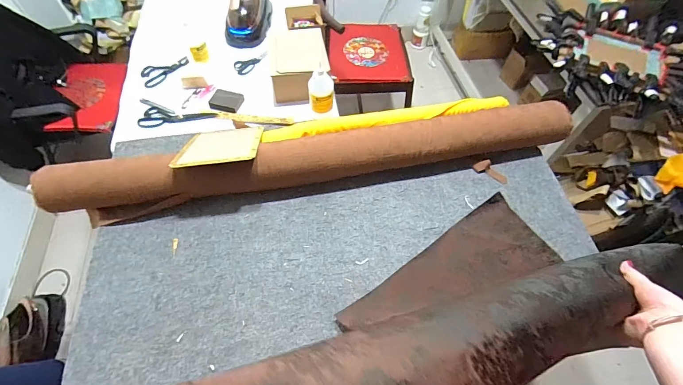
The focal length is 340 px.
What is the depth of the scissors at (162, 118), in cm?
110.9
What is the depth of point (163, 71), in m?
1.189
